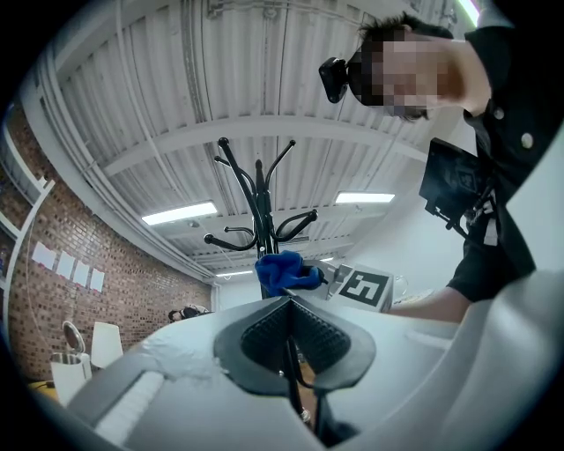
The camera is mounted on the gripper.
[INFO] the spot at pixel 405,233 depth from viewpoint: 248 centimetres
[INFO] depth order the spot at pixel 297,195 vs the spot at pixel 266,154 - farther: the spot at pixel 297,195
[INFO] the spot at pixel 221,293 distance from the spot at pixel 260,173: 535 centimetres
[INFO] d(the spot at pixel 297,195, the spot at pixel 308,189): 24 centimetres
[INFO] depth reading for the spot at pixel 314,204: 279 centimetres
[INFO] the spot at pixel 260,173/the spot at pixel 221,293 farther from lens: the spot at pixel 221,293
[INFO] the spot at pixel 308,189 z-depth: 239 centimetres
